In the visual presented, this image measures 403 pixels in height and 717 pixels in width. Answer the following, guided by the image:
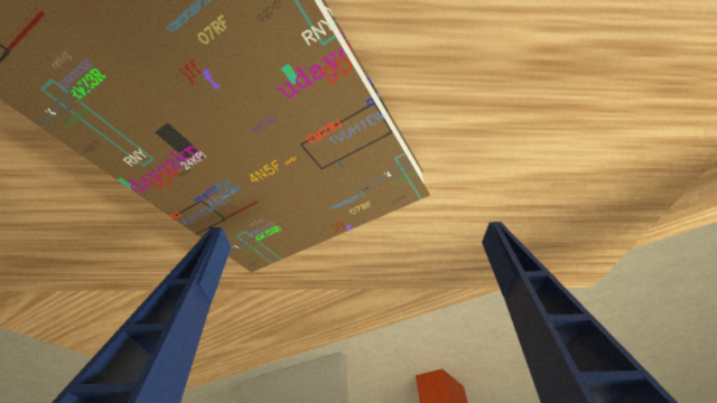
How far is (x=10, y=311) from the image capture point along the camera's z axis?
0.348 m

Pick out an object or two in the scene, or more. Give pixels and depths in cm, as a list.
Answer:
- book (215, 113): 17.0 cm

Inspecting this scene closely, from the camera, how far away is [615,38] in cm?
17.8

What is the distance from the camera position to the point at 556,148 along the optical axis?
22.7cm

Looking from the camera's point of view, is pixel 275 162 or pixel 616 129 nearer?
pixel 275 162

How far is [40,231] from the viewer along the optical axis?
26.5 cm

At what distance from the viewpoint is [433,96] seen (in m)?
0.197

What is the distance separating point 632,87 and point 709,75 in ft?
0.145

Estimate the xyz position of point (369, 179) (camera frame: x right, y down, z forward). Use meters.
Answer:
(0.007, -0.014, 0.205)

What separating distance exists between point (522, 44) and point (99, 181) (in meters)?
0.294

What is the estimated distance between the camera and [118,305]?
346 millimetres

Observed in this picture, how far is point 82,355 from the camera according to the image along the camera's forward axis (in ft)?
6.004

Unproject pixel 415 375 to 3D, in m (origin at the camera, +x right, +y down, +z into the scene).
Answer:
(0.393, 1.209, 2.226)

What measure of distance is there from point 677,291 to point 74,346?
2270 mm

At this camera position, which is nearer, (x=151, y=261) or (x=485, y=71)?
(x=485, y=71)

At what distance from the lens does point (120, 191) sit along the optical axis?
240 millimetres

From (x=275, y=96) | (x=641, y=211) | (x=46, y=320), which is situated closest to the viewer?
(x=275, y=96)

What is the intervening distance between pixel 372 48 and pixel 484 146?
103 millimetres
